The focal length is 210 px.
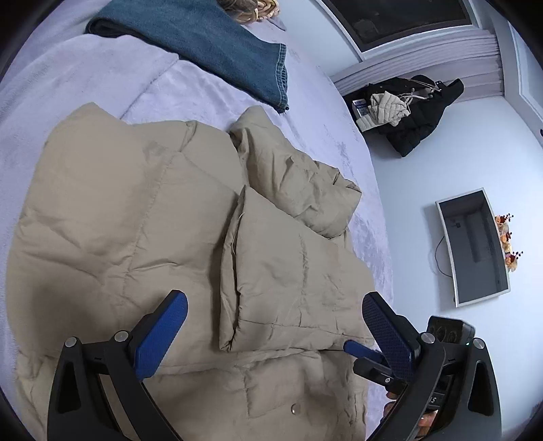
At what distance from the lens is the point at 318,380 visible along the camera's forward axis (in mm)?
220

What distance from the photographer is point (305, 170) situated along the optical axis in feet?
0.902

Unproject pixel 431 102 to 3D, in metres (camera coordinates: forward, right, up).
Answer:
(1.088, 1.276, 1.038)

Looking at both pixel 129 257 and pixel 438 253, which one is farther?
pixel 438 253

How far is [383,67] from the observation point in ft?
3.519

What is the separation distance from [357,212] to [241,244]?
1.662 feet

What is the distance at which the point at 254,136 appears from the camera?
21.7 cm

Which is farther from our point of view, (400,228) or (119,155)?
(400,228)

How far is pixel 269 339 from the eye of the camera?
6.39 inches

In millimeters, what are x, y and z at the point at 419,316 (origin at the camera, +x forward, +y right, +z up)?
(1056, 965, -563)

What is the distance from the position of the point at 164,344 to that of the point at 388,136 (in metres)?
1.929

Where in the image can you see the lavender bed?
(85, 85)

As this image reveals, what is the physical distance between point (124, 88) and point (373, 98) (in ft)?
5.422

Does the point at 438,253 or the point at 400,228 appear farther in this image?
the point at 400,228

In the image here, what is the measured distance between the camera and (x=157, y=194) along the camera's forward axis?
0.421 feet

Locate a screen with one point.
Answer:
(475, 248)

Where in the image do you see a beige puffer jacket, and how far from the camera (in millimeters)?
(136, 221), 115 millimeters

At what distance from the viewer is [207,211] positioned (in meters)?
0.162

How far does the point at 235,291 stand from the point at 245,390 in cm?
9.5

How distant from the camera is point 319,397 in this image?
0.203 meters
